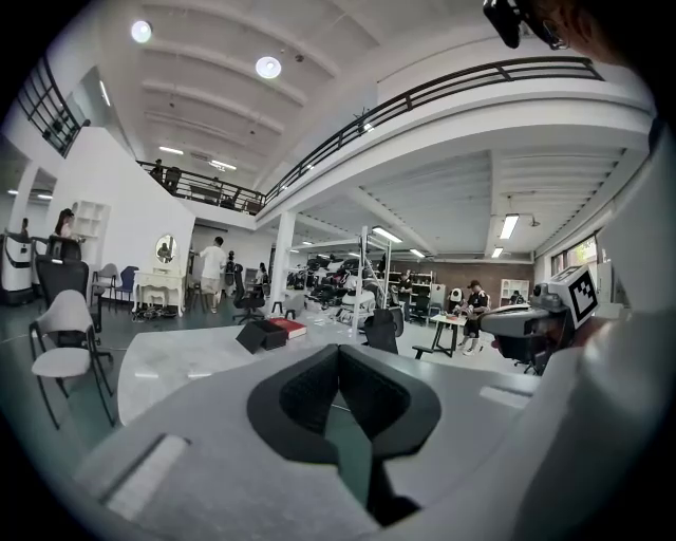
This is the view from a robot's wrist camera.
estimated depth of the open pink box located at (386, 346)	open pink box not visible
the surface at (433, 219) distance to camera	3.26m
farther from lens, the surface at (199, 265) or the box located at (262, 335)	the surface at (199, 265)
